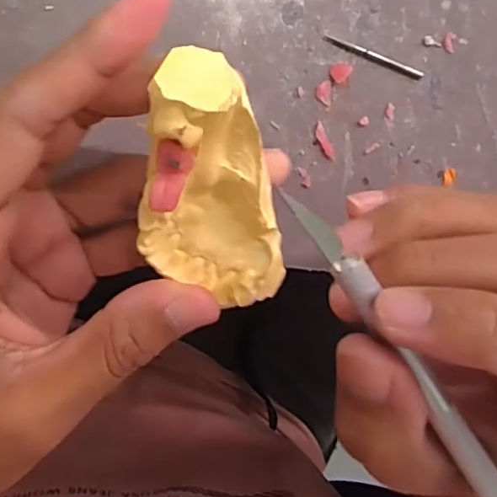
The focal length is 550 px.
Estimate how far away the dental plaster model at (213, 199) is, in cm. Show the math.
Endpoints: (186, 46), (221, 308)
Physical span ≈ 6.4 cm
Span in pixels = √((221 - 186)² + (308 - 46)²) = 264 px
Depth = focal length · physical span / span in pixels = 550 · 6.4 / 264 = 13.3 cm
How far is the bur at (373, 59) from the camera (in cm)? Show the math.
Endpoints: (323, 36), (423, 77)
Physical span ≈ 4.1 cm
Span in pixels = √((423 - 323)² + (77 - 36)²) = 108 px
Depth = focal length · physical span / span in pixels = 550 · 4.1 / 108 = 20.9 cm
